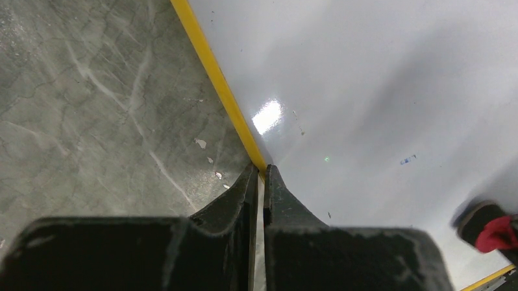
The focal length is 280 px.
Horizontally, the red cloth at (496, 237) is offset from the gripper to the right.
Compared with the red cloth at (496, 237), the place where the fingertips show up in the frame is higher.
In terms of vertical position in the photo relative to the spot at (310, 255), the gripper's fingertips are further up.
